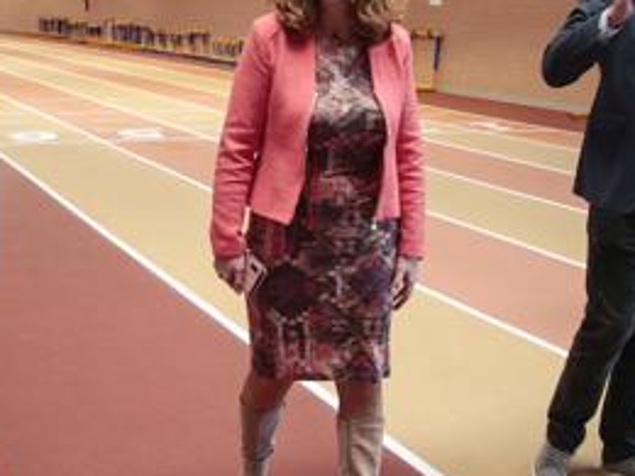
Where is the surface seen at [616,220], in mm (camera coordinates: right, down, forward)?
(993, -57, 3323)

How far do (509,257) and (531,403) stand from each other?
2684 mm

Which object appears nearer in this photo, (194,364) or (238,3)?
(194,364)

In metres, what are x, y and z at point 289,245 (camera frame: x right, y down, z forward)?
(-0.08, 0.02, 2.85)

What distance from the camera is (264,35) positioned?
2.78 meters

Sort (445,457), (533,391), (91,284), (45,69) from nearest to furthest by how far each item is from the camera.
(445,457)
(533,391)
(91,284)
(45,69)

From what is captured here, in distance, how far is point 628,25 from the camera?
326 centimetres

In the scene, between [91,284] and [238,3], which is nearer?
[91,284]

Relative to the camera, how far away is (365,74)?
2826 millimetres

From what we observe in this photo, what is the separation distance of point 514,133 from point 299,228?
11421mm

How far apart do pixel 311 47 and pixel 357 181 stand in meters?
0.40

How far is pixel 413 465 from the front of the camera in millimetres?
3834

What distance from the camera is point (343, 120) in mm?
2759

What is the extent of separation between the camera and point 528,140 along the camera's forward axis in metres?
13.2

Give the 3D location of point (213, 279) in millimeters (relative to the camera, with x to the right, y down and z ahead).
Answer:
(-657, 261, 6170)

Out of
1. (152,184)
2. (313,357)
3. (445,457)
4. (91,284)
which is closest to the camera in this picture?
(313,357)

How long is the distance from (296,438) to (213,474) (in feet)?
1.54

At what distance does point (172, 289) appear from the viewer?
5.93m

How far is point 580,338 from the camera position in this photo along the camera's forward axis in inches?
138

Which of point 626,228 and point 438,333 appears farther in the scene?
point 438,333

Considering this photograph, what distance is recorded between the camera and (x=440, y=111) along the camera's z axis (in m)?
16.5

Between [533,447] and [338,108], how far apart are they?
6.40 ft

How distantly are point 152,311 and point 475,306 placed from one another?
74.9 inches
